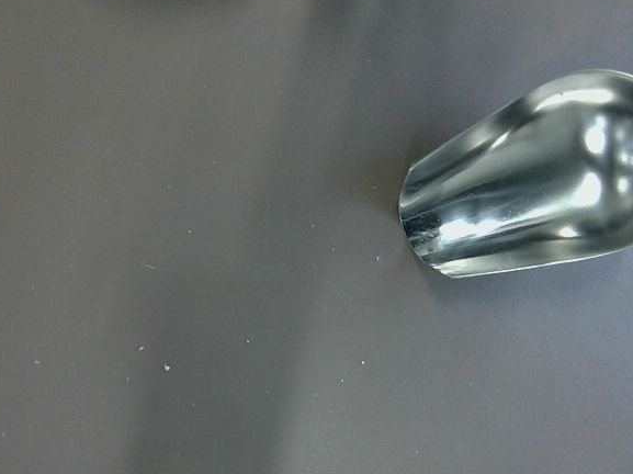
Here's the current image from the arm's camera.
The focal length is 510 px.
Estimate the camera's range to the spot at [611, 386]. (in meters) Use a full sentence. The distance between the lens and the spot at [611, 386] is 0.296 meters.
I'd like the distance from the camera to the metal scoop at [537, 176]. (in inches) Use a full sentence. Measured from the camera, the metal scoop at [537, 176] is 11.0 inches away.
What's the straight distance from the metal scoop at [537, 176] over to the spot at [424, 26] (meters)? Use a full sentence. distance from the metal scoop at [537, 176] to the spot at [424, 26] is roughly 0.113 meters
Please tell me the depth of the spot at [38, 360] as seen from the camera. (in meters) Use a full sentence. Relative to the camera, the spot at [38, 360] sits at a depth of 0.305 meters.
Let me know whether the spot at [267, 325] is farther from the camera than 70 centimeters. No
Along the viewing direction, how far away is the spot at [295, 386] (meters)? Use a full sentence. The spot at [295, 386] is at a depth of 0.301 meters.
